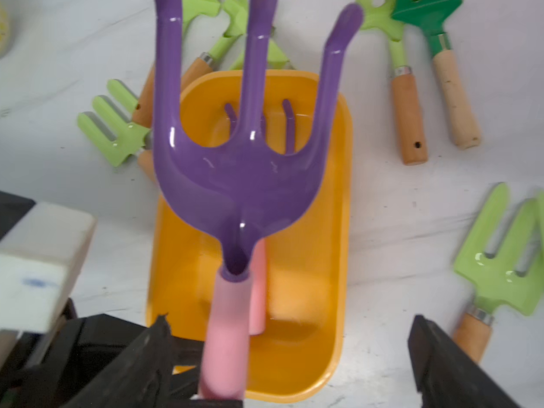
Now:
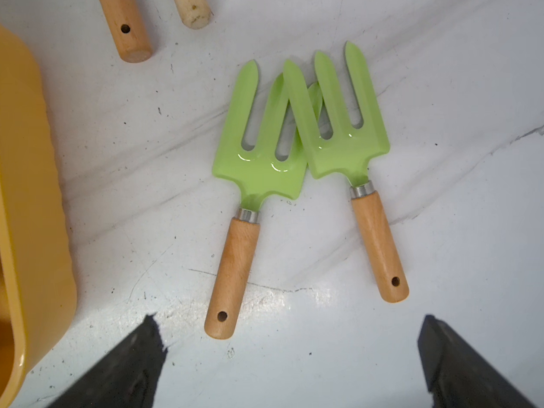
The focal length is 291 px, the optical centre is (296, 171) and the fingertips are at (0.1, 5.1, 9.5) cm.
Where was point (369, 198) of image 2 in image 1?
out of view
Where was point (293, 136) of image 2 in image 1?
[536, 257]
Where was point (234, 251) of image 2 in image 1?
[469, 345]
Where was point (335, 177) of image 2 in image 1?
out of view
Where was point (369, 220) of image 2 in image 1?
out of view
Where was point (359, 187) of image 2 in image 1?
out of view
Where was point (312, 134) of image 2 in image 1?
out of view
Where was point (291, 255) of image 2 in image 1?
[510, 366]
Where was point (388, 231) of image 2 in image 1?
out of view
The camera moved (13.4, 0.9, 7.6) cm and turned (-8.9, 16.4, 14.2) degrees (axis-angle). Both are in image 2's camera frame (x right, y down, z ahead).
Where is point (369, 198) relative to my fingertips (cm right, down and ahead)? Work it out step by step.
In image 1: out of view, so can't triangulate
Depth ≈ 21.9 cm
Right of the camera ≈ 5.6 cm
Down from the camera ≈ 1.9 cm
Offset = (right, down, depth) - fingertips = (5.6, 1.9, 21.9) - (0.1, 5.1, 9.5) = (5.5, -3.2, 12.4) cm
Between the fingers? no
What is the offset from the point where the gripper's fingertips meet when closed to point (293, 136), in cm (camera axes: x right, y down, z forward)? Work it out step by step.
In image 1: (536, 257)
Lens distortion: small
With the camera's turn undone = (536, 257) rotated by (8.9, -16.4, -14.2) degrees = (424, 159)
Shift in x = 424 - 293 = 131 px
Pixels from centre = 424 - 296 = 128 px
Depth = (focal length * move right - pixels from centre * move ahead) / shift = (291 * 13.4 - 128 * 7.6) / 131 = (3899.4 - 972.8) / 131 = 2926.6 / 131 = 22.3 cm
Right of the camera ≈ -0.2 cm
Down from the camera ≈ -2.5 cm
Offset = (right, down, depth) - fingertips = (-0.2, -2.5, 22.3) - (0.1, 5.1, 9.5) = (-0.3, -7.6, 12.8) cm
Between the fingers? no
